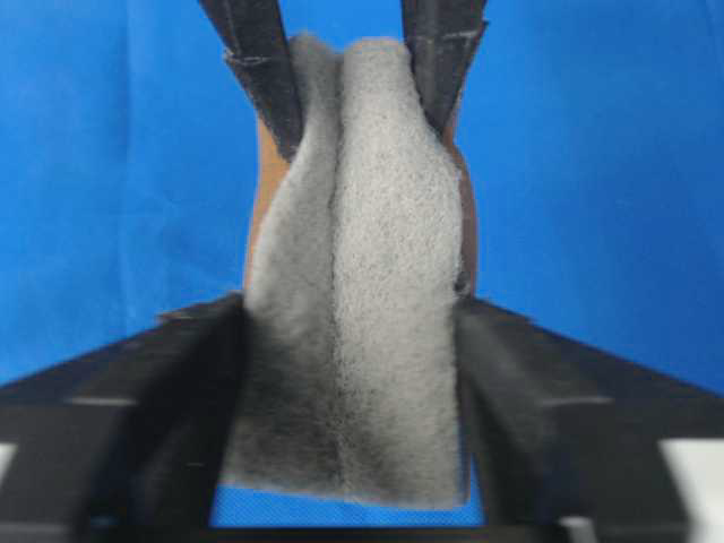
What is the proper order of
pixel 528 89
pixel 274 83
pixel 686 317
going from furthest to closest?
pixel 528 89, pixel 686 317, pixel 274 83

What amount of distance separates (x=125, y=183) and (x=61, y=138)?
0.046 metres

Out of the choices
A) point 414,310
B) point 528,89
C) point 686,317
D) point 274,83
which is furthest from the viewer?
point 528,89

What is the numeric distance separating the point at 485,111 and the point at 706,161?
103mm

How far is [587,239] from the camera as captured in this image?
32.1 centimetres

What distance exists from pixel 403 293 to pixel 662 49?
281 mm

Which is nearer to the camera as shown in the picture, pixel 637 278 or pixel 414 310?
pixel 414 310

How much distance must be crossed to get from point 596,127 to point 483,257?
8.8 cm

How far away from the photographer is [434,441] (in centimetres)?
15.2

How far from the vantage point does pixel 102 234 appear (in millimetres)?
341

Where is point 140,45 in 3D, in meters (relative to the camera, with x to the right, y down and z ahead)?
(-0.115, -0.125, 0.390)

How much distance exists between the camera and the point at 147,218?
343mm

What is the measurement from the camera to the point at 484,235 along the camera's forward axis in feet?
1.069

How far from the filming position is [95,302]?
0.326 metres

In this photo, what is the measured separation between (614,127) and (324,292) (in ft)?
0.795

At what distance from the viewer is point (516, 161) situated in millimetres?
341

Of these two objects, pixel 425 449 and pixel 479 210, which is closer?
pixel 425 449

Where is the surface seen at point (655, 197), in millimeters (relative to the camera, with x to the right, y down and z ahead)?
(133, -38, 327)

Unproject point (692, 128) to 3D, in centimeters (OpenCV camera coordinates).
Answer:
(15.6, -7.1, 34.1)

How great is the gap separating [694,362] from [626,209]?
0.074 m

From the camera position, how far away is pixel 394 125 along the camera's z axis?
13.2 cm

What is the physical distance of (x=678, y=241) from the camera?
0.317m

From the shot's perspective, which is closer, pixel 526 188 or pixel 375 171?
pixel 375 171
